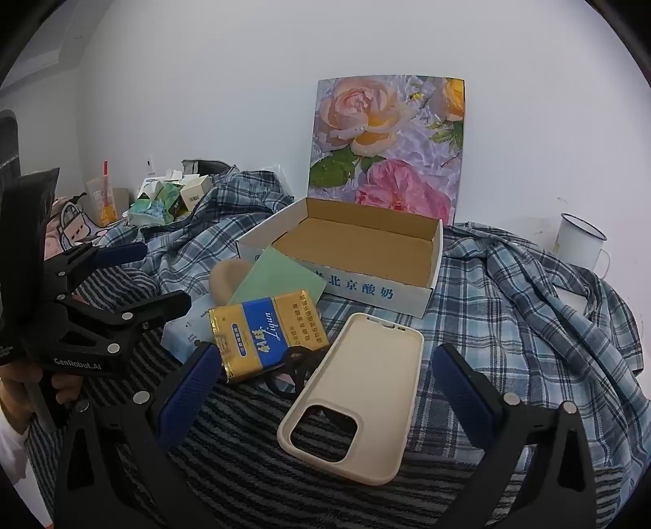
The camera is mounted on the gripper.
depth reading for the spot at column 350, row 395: 16.0 cm.
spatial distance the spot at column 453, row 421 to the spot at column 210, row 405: 17.5 cm.
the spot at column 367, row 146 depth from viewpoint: 41.9 cm.
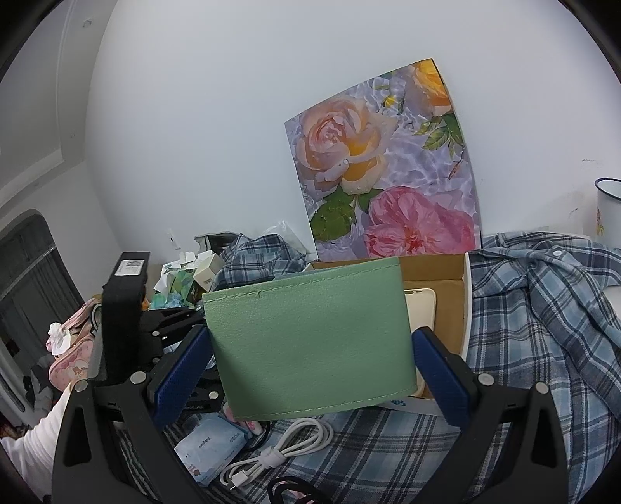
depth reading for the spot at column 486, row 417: 4.2 cm.
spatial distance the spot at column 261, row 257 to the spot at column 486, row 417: 48.0 cm.
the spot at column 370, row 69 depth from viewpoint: 28.2 cm.
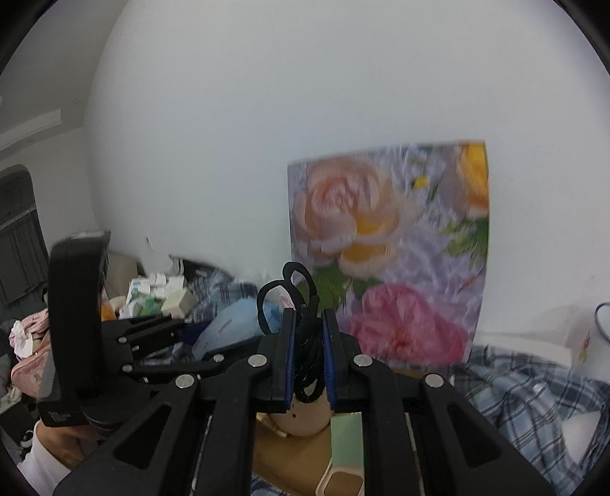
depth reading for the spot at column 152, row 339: 15.0 cm.
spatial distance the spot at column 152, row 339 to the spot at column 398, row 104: 37.6 cm.
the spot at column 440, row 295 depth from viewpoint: 25.6 cm.
